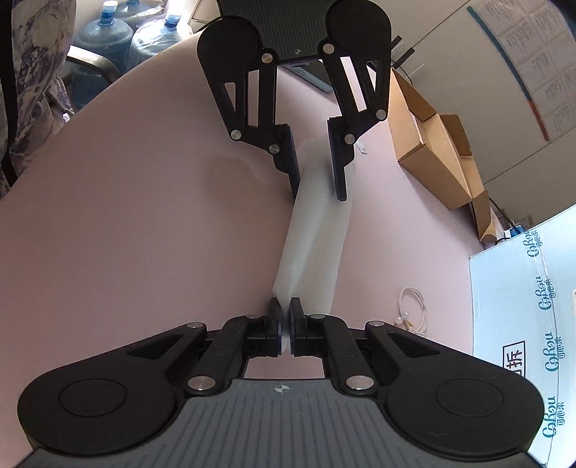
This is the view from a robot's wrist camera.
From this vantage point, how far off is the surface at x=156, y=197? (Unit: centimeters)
16.1 centimeters

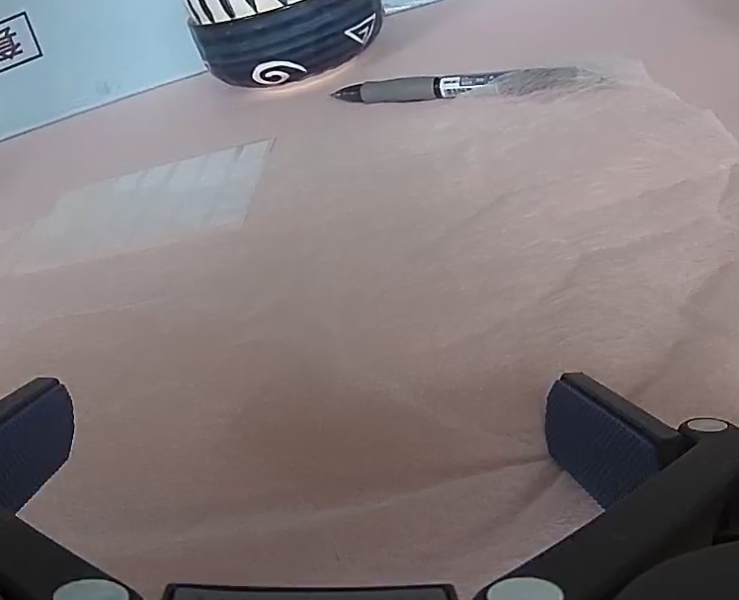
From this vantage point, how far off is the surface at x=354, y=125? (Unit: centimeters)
33.5 centimeters

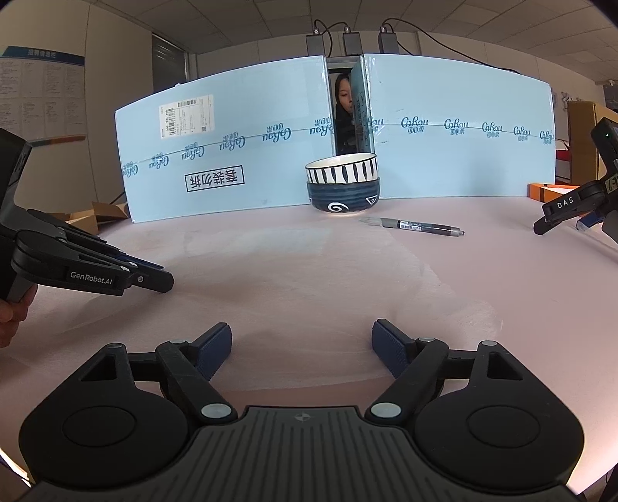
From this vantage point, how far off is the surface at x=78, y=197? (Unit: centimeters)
170.6 centimeters

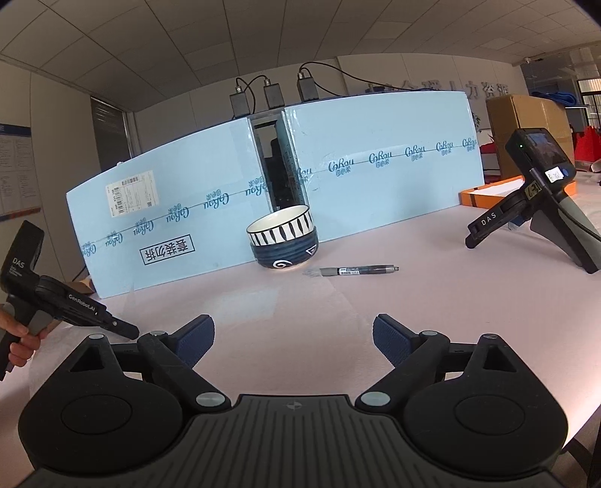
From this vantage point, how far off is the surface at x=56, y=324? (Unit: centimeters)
44.7 centimeters

